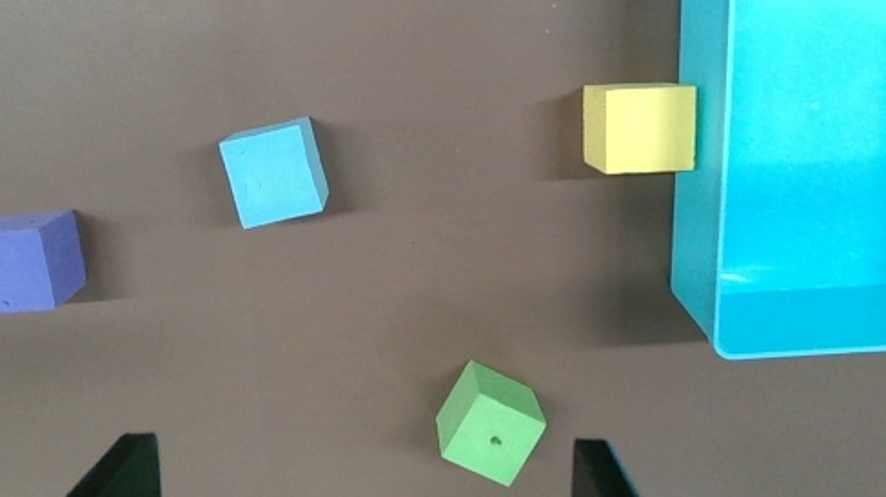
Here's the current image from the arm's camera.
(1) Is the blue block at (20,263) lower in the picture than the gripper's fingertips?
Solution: No.
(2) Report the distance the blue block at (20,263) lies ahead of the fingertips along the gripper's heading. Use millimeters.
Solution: 324 mm.
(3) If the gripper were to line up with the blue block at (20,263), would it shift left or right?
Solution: Left.
